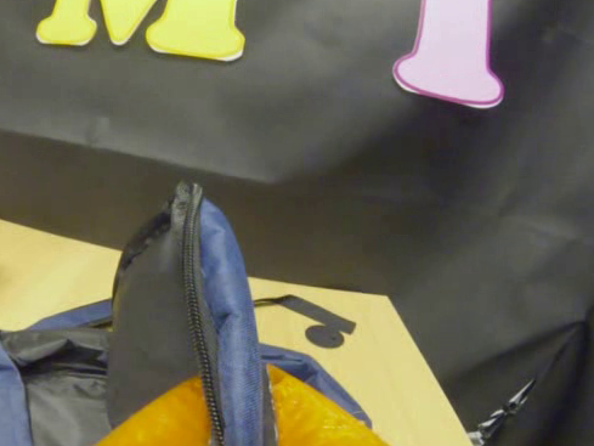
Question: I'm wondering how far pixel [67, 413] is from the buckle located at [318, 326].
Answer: approx. 352 mm

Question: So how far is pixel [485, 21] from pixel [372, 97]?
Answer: approx. 210 mm

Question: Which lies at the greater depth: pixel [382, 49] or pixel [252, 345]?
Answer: pixel [382, 49]

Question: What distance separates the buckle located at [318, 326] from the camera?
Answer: approx. 533 mm

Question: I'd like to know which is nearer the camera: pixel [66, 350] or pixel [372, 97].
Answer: pixel [66, 350]

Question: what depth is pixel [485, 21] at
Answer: approx. 430 mm

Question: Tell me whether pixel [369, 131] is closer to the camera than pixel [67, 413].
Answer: no

